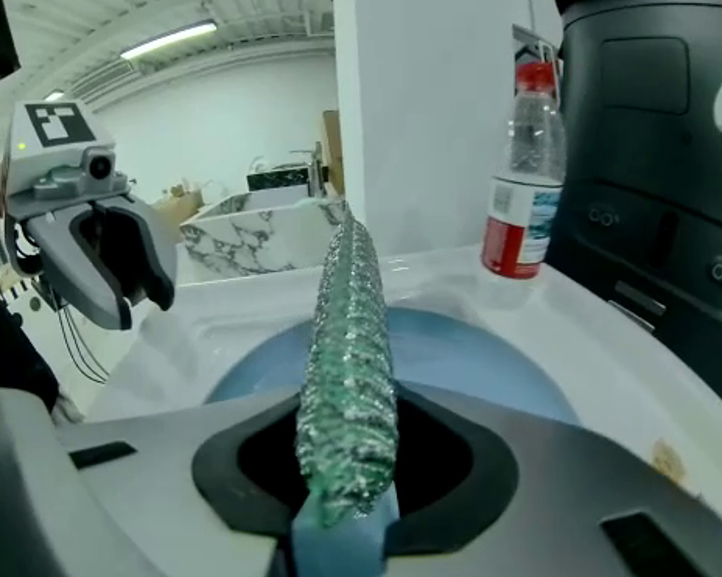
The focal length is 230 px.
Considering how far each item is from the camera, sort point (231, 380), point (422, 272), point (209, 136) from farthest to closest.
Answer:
point (209, 136), point (422, 272), point (231, 380)

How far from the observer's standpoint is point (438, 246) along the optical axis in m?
0.36

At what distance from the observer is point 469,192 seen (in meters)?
0.32

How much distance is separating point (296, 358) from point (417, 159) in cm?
28.2

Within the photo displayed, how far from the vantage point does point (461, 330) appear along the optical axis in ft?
0.66

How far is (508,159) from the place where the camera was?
166mm

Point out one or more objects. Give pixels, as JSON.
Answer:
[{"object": "green mesh scrubber", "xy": [347, 330]}]

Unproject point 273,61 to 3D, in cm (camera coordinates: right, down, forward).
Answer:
(-129.4, -328.0, 238.7)

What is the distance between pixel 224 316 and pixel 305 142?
368.8cm

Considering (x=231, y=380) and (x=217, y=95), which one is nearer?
(x=231, y=380)

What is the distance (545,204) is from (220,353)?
0.33m

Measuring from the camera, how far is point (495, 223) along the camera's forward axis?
0.650ft

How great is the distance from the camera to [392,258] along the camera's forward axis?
30.6 cm

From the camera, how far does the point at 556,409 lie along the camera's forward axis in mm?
126

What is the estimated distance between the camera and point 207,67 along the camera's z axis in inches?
86.54

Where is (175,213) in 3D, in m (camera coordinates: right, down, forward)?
(-2.549, -0.969, 2.597)

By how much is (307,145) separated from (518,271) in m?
3.75

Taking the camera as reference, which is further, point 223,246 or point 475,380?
point 223,246
